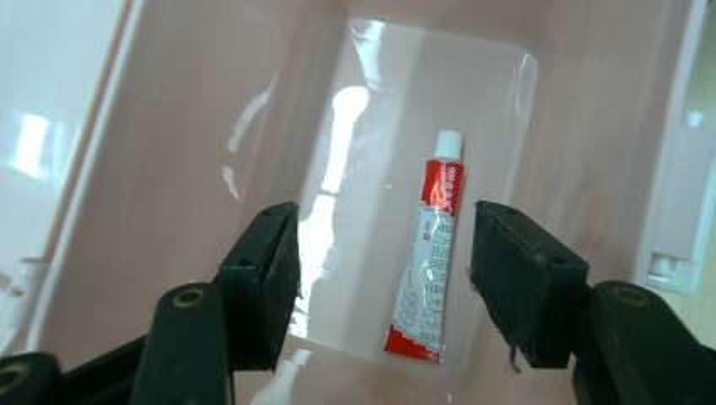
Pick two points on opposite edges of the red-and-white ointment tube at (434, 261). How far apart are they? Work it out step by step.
True span ~ 12.3 cm
Edges: (412, 357), (460, 150)
Span in the image = sqrt((460 - 412)**2 + (357 - 150)**2) = 212 px
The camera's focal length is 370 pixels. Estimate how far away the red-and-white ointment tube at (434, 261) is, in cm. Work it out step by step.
Depth = focal length * true span / span in the image = 370 * 12.3 / 212 = 21.5 cm
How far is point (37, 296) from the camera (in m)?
0.11
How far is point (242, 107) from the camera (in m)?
0.20
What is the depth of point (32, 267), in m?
0.11
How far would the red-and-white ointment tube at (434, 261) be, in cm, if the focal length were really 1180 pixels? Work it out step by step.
Depth = focal length * true span / span in the image = 1180 * 12.3 / 212 = 68.5 cm
